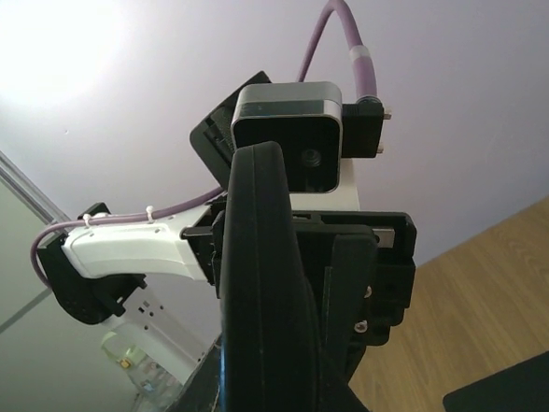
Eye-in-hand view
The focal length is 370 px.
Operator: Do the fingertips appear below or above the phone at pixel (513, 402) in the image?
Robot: Above.
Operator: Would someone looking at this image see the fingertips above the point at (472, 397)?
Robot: Yes.
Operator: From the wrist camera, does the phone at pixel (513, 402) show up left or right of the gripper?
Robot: Right.
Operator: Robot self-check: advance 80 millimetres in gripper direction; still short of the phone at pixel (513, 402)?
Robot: Yes.
